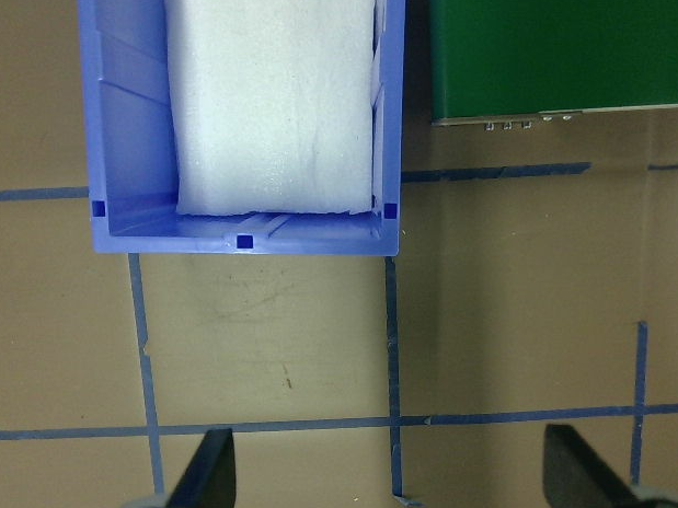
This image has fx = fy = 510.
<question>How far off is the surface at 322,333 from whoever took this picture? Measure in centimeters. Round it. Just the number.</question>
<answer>49</answer>
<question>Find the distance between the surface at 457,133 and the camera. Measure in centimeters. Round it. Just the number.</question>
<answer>45</answer>
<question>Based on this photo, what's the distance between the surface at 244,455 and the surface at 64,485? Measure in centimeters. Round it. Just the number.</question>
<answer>19</answer>
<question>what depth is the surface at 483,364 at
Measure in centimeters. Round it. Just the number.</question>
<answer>49</answer>
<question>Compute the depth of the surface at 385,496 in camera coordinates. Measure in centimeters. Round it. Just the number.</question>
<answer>51</answer>
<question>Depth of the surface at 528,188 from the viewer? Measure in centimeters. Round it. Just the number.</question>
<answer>46</answer>
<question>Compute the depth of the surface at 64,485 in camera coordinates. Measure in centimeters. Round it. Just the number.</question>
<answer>52</answer>
